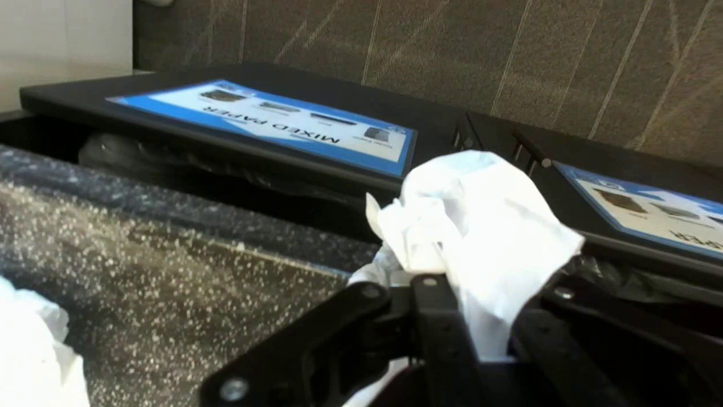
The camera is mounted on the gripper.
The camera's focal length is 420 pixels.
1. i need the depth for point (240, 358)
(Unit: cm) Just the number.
9.2
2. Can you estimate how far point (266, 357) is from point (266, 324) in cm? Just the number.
11.6
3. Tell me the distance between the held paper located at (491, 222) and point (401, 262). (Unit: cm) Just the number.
3.3
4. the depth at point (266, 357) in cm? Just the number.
9.3
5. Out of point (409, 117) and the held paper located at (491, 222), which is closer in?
held paper located at (491, 222)
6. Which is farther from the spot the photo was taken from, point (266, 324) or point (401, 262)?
point (266, 324)
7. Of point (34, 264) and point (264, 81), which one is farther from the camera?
point (264, 81)
